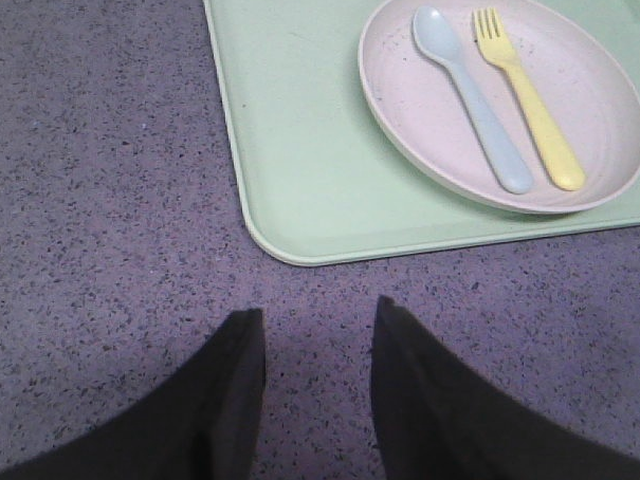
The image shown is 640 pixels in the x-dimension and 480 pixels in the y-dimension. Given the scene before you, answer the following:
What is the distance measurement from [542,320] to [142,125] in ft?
0.83

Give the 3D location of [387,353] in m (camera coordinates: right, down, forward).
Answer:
(0.014, 0.023, 0.105)

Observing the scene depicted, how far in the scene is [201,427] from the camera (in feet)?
0.23

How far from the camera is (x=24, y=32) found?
0.32 meters

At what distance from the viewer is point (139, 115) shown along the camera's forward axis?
0.995 feet

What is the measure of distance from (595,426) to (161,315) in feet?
0.73

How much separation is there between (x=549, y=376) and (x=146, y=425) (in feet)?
0.83

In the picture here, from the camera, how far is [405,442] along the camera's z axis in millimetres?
91

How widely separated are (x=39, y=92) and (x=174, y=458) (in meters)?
0.30

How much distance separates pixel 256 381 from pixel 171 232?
0.588ft

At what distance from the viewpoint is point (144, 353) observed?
9.50 inches

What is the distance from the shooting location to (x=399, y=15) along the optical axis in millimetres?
366

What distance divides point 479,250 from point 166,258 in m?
0.18

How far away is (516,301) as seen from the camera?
11.57 inches

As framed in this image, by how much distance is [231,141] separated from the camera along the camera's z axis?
29.0 centimetres

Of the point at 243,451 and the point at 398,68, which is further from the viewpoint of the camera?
the point at 398,68

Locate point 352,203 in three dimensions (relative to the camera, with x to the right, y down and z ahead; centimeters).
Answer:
(1.9, -2.1, 30.1)

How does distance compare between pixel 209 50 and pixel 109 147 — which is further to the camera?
pixel 209 50

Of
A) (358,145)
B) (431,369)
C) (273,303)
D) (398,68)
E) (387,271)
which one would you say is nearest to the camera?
(431,369)

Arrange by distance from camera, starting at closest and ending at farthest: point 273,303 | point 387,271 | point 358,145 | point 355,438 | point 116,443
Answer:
point 116,443 → point 355,438 → point 273,303 → point 387,271 → point 358,145

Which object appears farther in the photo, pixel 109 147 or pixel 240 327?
pixel 109 147

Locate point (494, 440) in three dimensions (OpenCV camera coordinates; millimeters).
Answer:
(22, 25, 67)

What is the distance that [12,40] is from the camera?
310mm
